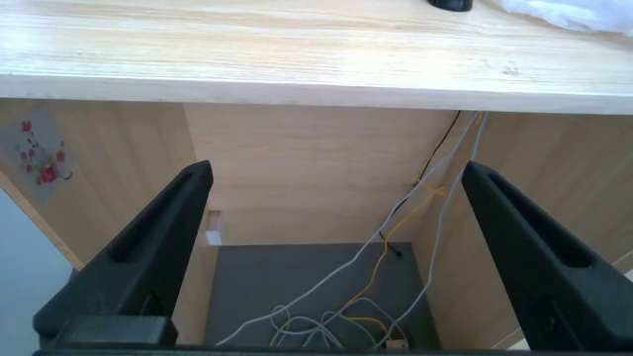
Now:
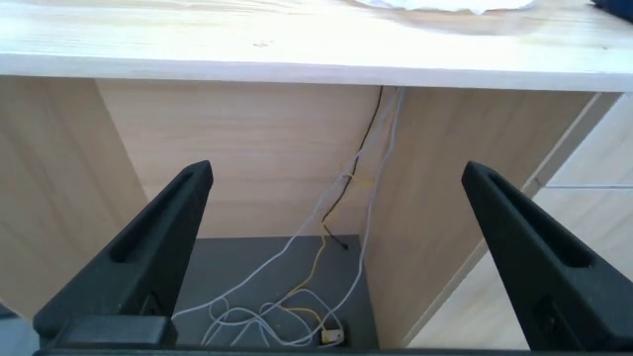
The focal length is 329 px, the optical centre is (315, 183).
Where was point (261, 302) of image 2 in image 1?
[322, 310]
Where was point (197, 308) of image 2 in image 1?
[258, 317]
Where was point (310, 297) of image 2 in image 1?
[370, 306]
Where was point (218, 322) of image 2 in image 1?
[281, 332]
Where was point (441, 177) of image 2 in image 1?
[552, 190]
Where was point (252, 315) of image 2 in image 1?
[315, 324]
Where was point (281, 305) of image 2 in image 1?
[342, 314]
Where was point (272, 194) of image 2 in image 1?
[335, 201]
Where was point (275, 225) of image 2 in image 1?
[331, 233]
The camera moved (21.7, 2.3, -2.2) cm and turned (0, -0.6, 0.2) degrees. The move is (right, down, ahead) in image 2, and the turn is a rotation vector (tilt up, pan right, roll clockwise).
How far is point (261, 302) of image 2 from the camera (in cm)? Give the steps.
Same point in image 1: (322, 310)
Lens distortion: small
With the camera's turn undone = (322, 310) rotated by (0, 0.6, -0.2) degrees = (326, 310)
Disparity in x = 326 - 261 = 65 px
Pixels from centre = 326 - 315 = 11 px
Depth = (focal length · move right - pixels from centre · move ahead) / disparity = (329 · 21.7 - 11 · (-2.2)) / 65 = (7139.3 - (-24.2)) / 65 = 7163.5 / 65 = 110.2 cm
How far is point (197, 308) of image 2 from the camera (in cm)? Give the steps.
Same point in image 1: (258, 317)
Lens distortion: small
With the camera's turn undone = (258, 317) rotated by (0, 0.6, -0.2) degrees = (262, 317)
Disparity in x = 262 - 197 = 65 px
Pixels from centre = 262 - 315 = -53 px
Depth = (focal length · move right - pixels from centre · move ahead) / disparity = (329 · 21.7 - (-53) · (-2.2)) / 65 = (7139.3 - 116.6) / 65 = 7022.7 / 65 = 108.0 cm
